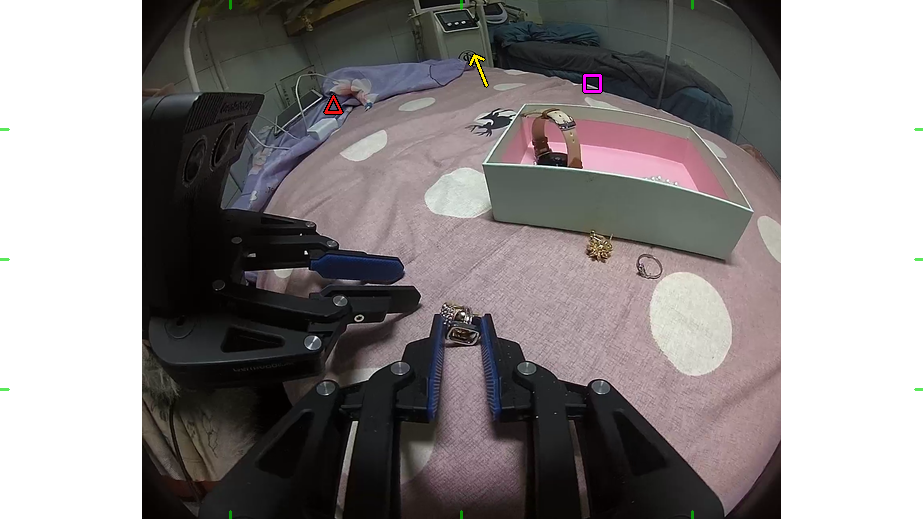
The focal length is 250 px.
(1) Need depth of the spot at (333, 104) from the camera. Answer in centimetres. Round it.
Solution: It's 43 centimetres away.
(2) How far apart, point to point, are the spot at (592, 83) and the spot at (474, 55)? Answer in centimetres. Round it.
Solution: Approximately 80 centimetres.
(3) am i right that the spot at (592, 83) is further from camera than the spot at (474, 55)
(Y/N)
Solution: N
